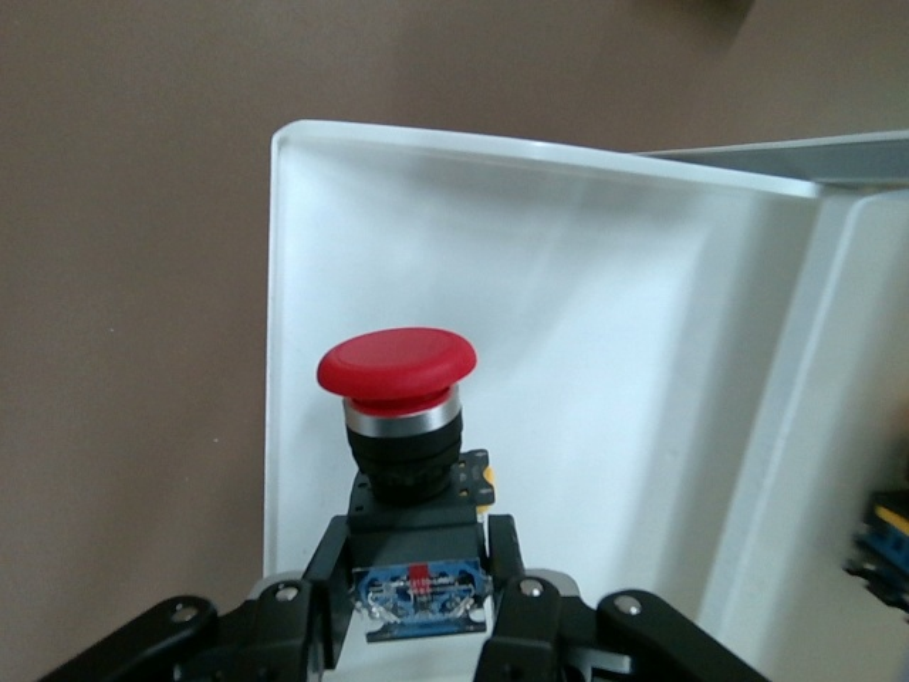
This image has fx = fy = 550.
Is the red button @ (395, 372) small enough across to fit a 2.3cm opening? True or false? false
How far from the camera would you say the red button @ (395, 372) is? Its depth is about 0.130m.
